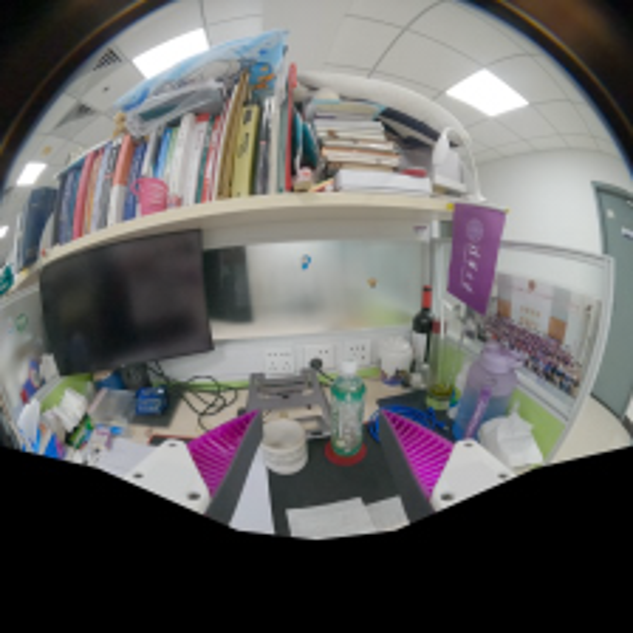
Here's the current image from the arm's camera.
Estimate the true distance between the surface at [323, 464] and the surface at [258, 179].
Approximately 57.6 cm.
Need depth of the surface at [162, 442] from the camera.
It's 44.6 cm away.
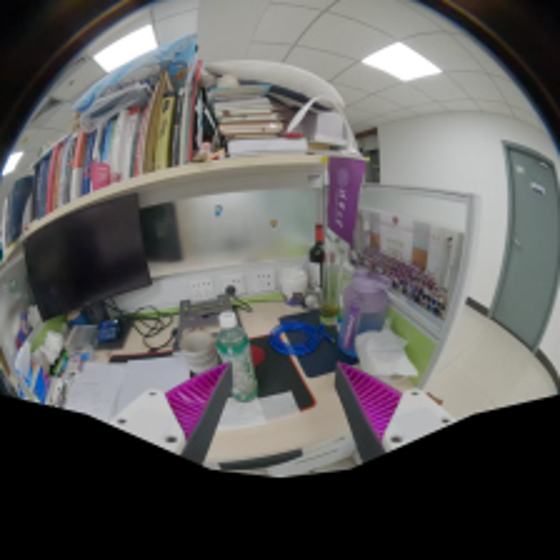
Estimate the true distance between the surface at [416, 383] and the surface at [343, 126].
Approximately 71.1 cm.
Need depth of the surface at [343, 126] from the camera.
It's 50.1 cm away.
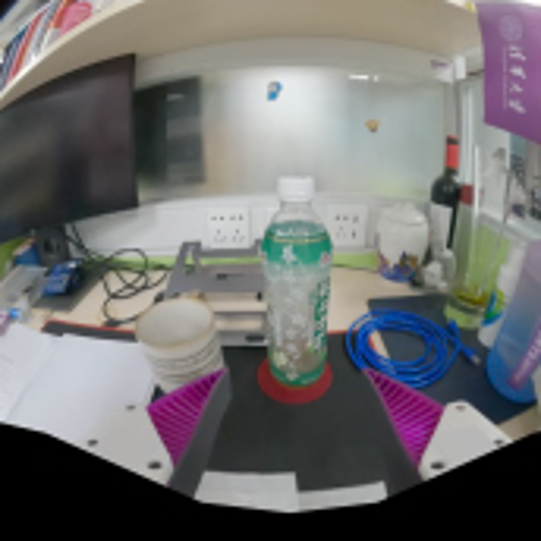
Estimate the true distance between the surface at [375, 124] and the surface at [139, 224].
Approximately 53.0 cm.
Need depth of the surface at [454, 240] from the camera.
It's 41.6 cm away.
